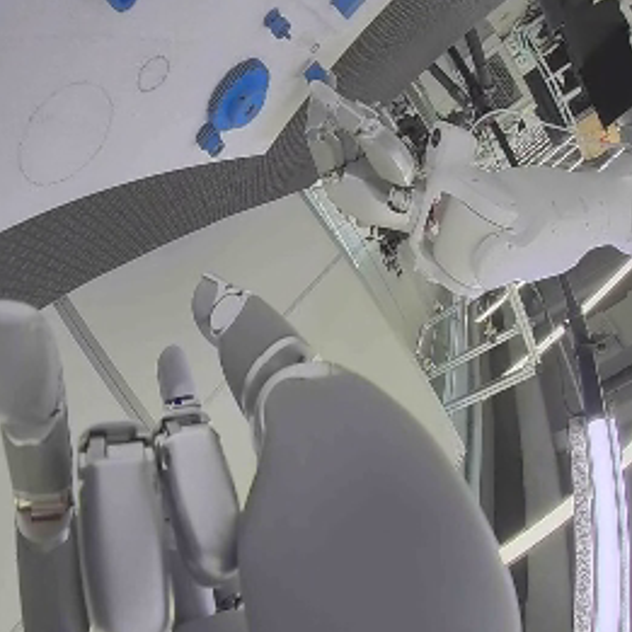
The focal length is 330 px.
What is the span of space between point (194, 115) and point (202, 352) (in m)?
0.913

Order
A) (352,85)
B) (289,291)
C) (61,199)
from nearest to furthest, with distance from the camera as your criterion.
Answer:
(61,199) → (352,85) → (289,291)

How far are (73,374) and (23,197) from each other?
879 mm

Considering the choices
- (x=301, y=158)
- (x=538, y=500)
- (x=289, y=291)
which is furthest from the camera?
(x=538, y=500)

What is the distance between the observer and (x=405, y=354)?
5.221 feet

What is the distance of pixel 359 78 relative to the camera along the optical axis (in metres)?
0.466

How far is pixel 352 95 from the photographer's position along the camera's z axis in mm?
507

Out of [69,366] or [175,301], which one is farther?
[175,301]

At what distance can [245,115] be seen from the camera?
28.4 centimetres

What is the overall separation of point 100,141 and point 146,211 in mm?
138

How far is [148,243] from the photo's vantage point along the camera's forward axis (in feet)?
1.262

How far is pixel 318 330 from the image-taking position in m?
1.409

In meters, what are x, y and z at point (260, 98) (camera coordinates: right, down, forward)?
(-0.046, -0.164, 0.285)

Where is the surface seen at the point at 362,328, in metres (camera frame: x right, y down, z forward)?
(0.213, 0.042, 1.525)

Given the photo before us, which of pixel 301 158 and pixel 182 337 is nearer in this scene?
pixel 301 158

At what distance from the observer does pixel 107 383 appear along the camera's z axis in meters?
0.880

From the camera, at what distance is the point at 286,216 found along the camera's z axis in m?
1.504

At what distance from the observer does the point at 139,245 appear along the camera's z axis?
367 millimetres

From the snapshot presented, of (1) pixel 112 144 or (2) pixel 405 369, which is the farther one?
(2) pixel 405 369

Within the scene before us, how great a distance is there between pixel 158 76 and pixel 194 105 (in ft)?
0.195

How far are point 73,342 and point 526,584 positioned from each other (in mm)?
2929

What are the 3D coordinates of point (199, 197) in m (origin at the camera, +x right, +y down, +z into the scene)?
(-0.147, -0.130, 0.409)

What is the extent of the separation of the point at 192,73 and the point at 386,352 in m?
1.431
